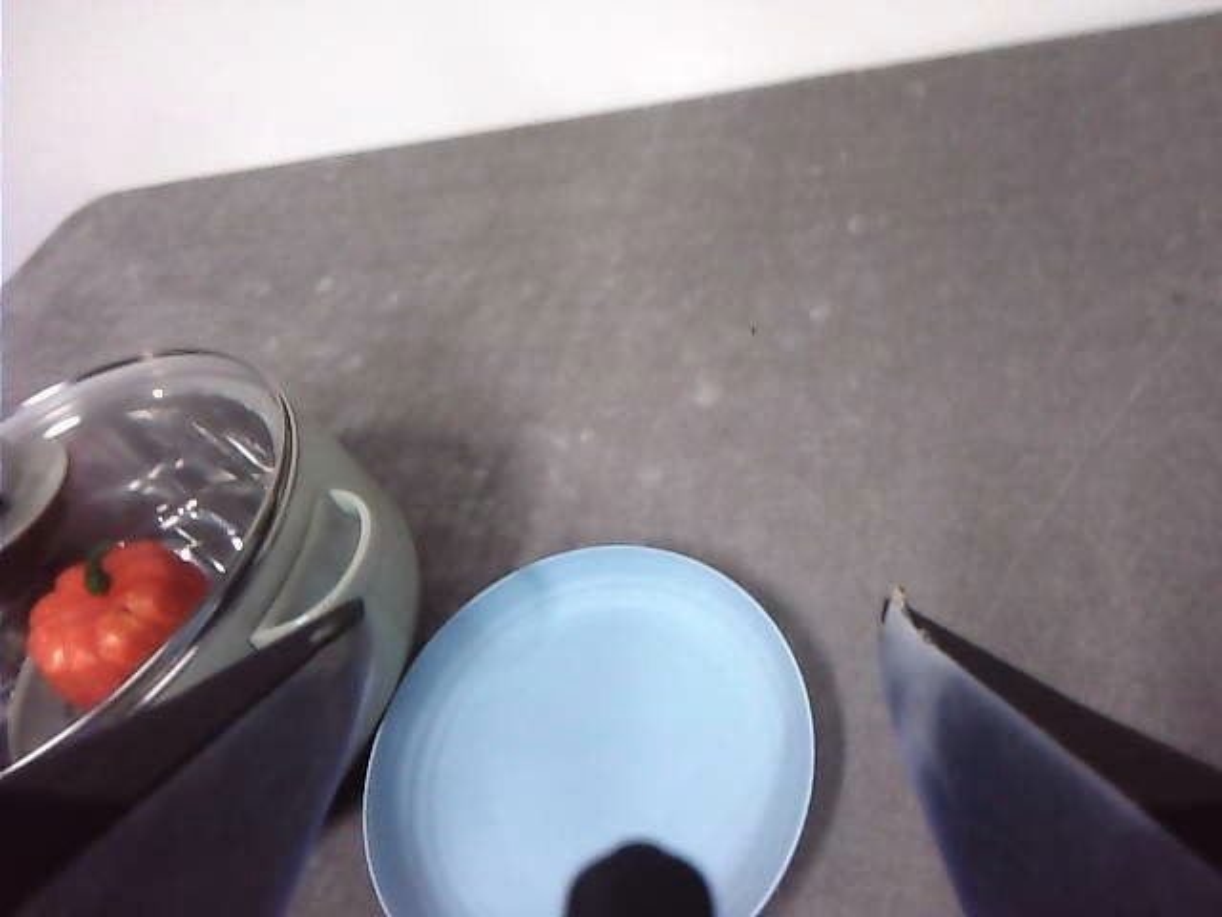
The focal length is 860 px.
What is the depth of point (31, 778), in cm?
7.1
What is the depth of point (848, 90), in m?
0.662
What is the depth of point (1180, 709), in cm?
33.4
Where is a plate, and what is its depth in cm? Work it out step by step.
Location: (608, 702)
Endpoints: (380, 731), (812, 731)
Span in the image = 812 − 380 = 432 px
Real span ≈ 19.8 cm
Distance = focal length × real span / span in the image = 860 × 19.8 / 432 = 39.4 cm
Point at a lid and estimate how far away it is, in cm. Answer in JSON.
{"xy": [167, 447], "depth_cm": 46.2}
